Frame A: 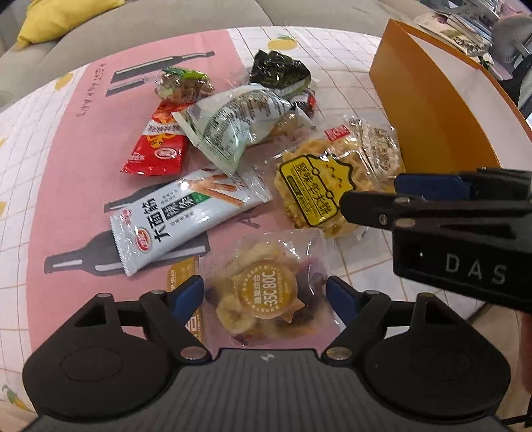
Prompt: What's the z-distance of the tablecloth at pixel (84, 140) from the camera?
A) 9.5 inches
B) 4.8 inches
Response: A

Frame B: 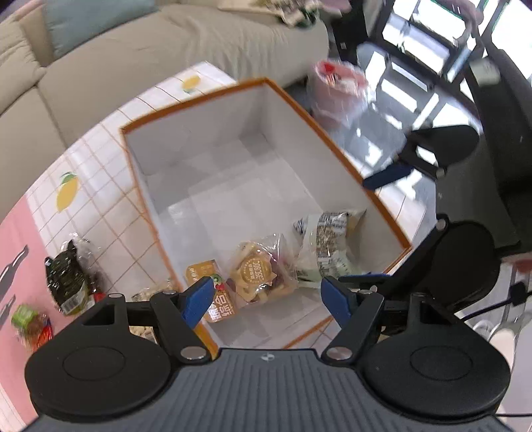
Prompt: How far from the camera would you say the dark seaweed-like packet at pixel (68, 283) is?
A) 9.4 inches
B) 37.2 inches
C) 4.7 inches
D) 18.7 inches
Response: A

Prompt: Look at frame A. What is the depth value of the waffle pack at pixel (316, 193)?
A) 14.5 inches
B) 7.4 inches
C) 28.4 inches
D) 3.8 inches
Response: B

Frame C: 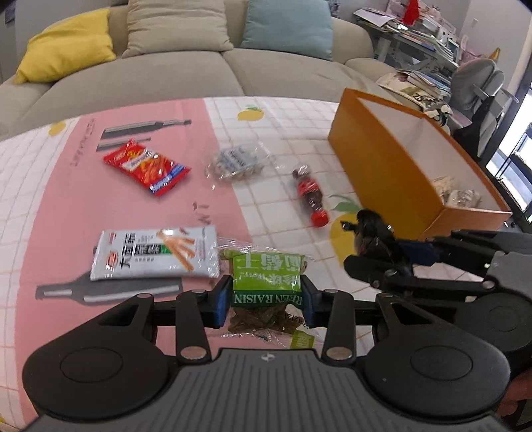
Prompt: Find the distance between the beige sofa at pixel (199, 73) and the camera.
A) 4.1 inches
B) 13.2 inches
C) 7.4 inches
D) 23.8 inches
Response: D

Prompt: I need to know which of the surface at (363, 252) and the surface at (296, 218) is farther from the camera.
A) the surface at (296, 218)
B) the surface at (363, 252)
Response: A

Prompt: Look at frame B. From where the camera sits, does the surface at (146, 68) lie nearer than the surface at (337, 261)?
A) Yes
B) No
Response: B

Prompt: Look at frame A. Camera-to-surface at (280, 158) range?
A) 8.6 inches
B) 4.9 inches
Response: A

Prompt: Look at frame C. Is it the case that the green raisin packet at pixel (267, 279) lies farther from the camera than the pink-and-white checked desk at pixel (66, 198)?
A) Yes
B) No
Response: B

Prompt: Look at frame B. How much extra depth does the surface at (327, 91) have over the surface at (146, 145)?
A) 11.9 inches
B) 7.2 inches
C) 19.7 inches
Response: C

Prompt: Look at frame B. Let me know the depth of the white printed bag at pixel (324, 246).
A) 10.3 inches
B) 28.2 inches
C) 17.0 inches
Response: A

